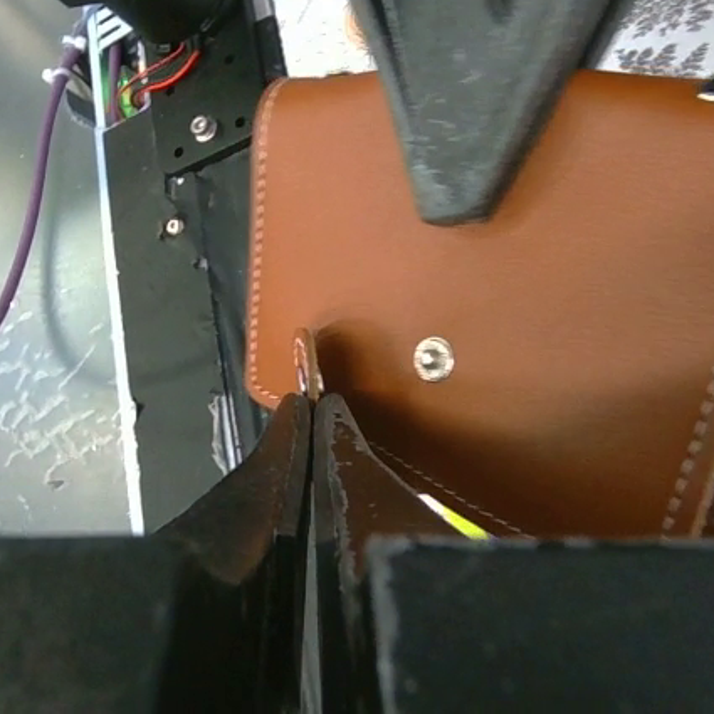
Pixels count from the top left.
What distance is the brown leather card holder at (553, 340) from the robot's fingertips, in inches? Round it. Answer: It's 2 in.
